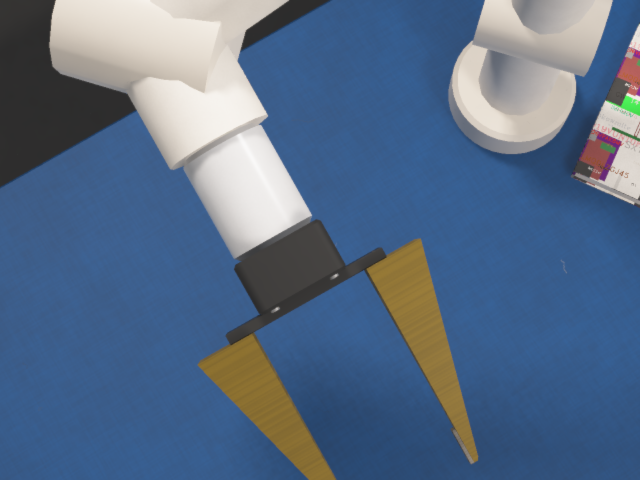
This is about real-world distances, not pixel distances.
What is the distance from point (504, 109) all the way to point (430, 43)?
0.102 meters

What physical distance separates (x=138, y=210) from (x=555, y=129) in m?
0.339

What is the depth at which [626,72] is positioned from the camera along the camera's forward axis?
104.7cm

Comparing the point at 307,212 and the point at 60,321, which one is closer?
the point at 307,212

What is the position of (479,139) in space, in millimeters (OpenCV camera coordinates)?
(128, -81, 1027)

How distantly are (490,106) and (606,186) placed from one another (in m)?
0.114

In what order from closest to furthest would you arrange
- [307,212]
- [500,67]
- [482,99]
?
[307,212] < [500,67] < [482,99]

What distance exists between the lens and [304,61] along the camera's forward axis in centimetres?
106.1

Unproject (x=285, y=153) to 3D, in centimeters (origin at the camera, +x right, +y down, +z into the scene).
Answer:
(-2.8, -7.0, 103.7)

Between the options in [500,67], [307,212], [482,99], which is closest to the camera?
[307,212]

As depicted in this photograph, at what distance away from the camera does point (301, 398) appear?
97.9 centimetres

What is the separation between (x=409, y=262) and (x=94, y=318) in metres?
0.410

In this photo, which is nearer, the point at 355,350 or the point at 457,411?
the point at 457,411

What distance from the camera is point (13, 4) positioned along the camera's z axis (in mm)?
1243

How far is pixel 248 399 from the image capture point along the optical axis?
651mm

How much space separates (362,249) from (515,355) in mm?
146

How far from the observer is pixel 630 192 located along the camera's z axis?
1.017 m

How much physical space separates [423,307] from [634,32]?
51.3 cm

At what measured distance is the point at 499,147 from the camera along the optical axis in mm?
1025

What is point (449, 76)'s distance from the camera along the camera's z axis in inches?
41.68

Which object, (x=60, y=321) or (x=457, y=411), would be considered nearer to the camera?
(x=457, y=411)

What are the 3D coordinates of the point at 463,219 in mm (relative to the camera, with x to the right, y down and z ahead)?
(115, -16, 1023)

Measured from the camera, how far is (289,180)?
25.81 inches
